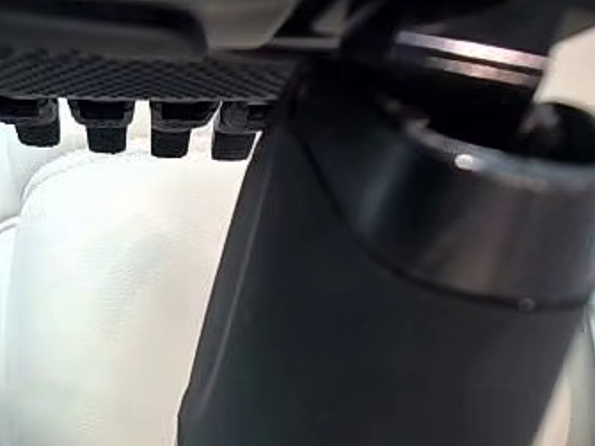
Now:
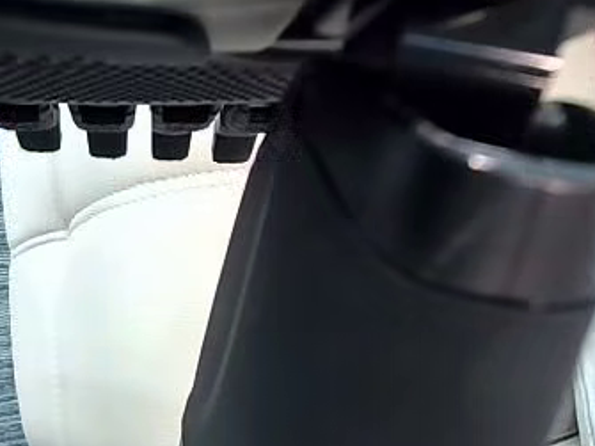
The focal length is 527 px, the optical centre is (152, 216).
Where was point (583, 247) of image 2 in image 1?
on the gripper
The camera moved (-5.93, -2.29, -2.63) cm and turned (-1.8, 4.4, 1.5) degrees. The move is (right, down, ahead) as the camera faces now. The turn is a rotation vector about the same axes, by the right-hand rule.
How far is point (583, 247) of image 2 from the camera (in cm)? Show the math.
Same point in image 1: it moves with the camera, so can't triangulate
Depth by eye: about 4.5 cm
